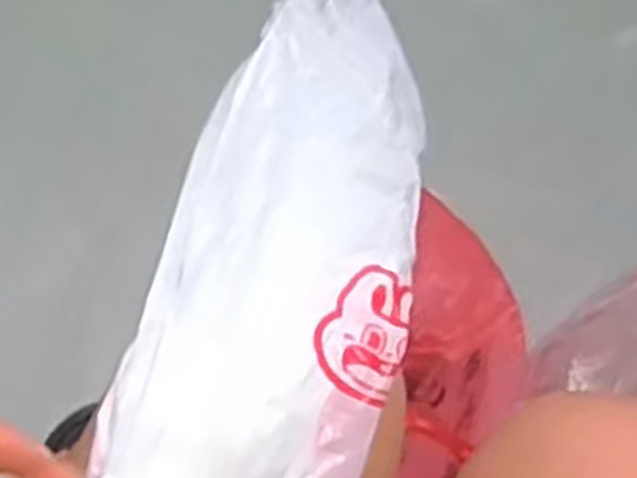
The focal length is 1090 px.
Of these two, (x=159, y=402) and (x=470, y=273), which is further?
(x=470, y=273)

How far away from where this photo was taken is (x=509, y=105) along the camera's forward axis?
108.5 cm

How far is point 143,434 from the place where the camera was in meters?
0.409

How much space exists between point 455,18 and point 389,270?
658mm

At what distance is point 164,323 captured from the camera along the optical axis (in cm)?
42.3

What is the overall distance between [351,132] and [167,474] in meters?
0.174

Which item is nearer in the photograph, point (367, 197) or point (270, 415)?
point (270, 415)

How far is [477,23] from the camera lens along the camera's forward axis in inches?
42.48

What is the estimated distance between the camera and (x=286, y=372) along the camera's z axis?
16.96 inches

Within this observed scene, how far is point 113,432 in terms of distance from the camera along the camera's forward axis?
415 mm

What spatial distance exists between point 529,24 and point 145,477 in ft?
2.596

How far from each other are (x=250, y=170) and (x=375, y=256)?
64 mm

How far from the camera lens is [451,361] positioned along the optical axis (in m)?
0.837

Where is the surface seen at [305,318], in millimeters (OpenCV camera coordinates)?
(-5, 32, 440)

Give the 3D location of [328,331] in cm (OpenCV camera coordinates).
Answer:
(0.4, 3.7, 44.0)

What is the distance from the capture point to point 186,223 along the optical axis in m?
0.442

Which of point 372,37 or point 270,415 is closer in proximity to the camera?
point 270,415

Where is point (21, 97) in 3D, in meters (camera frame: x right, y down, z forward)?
(-0.276, -0.132, 0.999)

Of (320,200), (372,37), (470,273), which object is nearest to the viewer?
(320,200)

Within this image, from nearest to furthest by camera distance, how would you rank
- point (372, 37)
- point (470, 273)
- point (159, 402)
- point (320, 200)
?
point (159, 402) → point (320, 200) → point (372, 37) → point (470, 273)

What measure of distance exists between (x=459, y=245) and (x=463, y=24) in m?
0.355

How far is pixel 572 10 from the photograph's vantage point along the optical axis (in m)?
1.098
